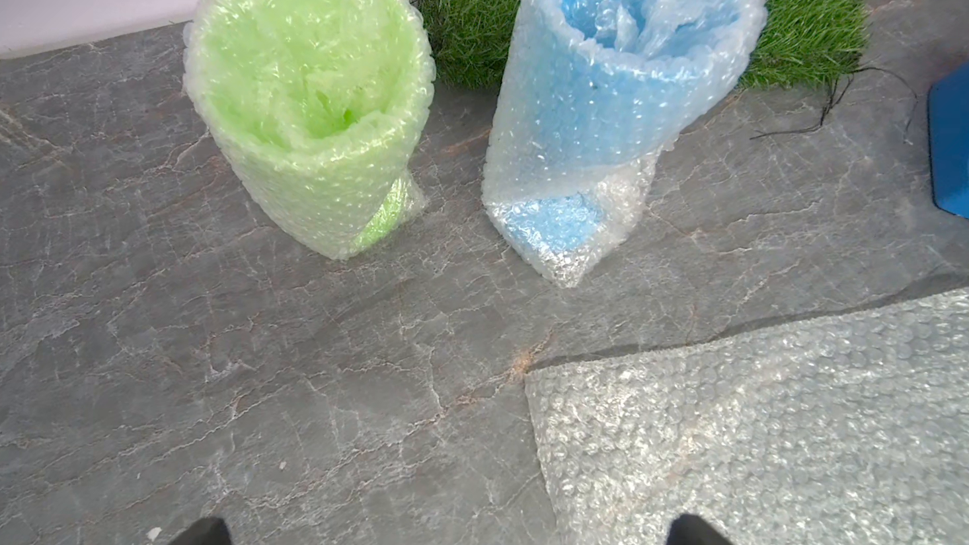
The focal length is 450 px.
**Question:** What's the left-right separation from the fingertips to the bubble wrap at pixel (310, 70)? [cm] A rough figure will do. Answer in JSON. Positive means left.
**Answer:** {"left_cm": 6}

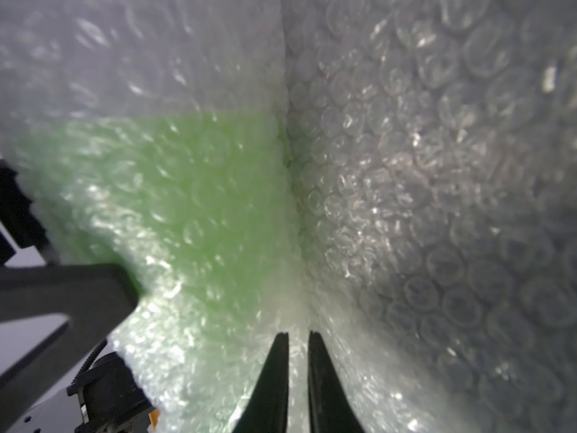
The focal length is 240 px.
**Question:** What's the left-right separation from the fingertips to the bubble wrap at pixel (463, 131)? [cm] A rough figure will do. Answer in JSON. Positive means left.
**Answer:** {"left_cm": -4}

